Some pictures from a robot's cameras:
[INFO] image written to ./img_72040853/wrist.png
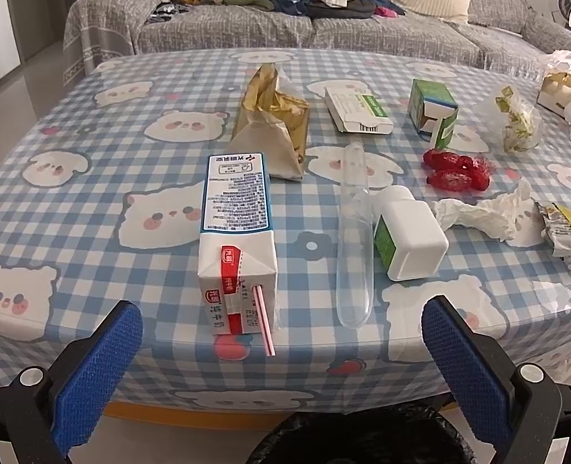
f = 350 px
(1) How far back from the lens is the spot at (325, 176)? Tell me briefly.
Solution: The camera is 33.2 cm from the spot at (325, 176).
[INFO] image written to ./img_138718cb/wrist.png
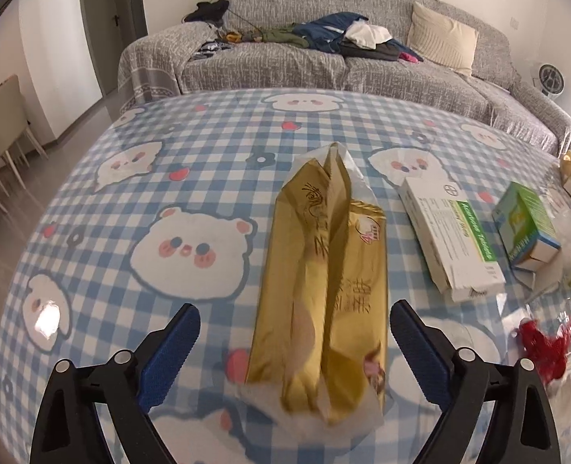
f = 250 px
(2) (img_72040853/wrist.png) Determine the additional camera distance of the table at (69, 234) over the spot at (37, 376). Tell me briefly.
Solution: 20.2 cm more distance.
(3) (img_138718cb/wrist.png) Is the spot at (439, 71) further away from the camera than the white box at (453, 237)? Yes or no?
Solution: Yes
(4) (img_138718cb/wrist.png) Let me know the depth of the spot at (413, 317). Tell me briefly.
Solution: It's roughly 8.6 cm from the lens.
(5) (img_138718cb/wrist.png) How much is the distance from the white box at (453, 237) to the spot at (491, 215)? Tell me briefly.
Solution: Roughly 11.0 cm.
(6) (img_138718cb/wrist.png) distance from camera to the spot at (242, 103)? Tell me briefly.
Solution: Roughly 33.1 cm from the viewpoint.
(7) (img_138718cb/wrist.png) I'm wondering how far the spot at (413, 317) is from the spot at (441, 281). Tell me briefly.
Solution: They're about 7.6 cm apart.
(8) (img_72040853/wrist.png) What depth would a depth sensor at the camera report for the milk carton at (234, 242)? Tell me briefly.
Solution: The camera is 18.5 cm from the milk carton at (234, 242).
